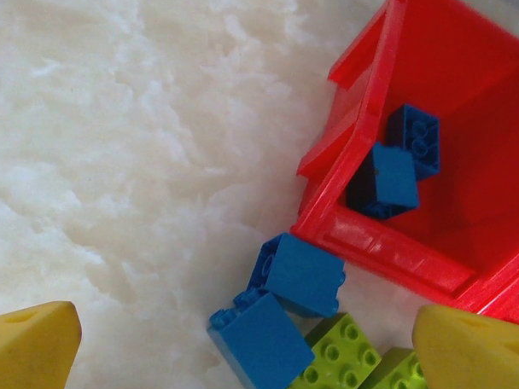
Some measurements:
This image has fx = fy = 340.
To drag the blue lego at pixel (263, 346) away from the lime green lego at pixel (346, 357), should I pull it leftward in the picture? yes
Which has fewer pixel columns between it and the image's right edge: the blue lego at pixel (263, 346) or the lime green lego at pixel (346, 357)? the lime green lego
